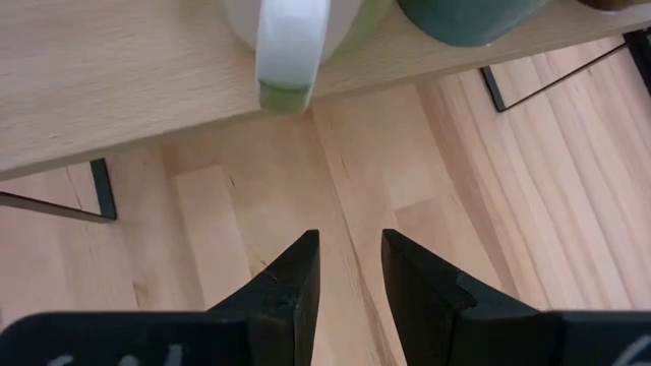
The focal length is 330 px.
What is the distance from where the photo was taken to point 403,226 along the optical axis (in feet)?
1.001

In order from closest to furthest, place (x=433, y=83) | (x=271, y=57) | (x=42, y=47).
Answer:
(x=271, y=57) < (x=42, y=47) < (x=433, y=83)

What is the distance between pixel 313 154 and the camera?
305 mm

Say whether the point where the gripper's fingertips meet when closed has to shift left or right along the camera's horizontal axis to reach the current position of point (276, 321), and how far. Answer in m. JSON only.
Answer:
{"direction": "left", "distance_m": 0.017}

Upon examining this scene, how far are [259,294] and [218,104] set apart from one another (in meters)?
0.115

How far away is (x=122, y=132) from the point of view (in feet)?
0.476

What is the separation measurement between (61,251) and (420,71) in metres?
0.297

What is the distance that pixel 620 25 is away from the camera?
19.9cm

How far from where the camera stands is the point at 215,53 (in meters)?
0.160

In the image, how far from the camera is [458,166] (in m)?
0.324

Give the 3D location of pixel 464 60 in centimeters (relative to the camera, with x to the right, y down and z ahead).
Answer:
(7.8, -6.9, 17.9)

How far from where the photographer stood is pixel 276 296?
63mm

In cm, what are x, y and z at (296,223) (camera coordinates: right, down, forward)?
(-2.3, 3.2, 29.1)

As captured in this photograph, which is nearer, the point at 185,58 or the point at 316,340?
the point at 185,58

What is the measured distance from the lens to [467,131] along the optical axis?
1.092ft

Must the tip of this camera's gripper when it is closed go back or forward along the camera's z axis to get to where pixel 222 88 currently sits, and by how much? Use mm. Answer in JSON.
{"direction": "forward", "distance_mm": 47}

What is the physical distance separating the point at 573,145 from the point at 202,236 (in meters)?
0.386

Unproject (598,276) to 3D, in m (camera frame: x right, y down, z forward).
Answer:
(0.275, 0.089, 0.325)

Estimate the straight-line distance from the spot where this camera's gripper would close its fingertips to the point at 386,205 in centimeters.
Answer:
20.3

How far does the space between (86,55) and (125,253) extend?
17.4cm

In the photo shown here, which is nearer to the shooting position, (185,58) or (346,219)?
(185,58)

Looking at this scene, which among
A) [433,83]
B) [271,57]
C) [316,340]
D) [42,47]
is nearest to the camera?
[271,57]

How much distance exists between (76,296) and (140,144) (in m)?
0.185

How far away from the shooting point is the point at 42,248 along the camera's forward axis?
25.9 cm

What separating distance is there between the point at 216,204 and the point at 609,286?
1.277 feet

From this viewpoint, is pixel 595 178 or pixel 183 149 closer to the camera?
pixel 183 149

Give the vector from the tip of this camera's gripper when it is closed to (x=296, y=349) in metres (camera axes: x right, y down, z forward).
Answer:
(-0.015, 0.012, -0.048)
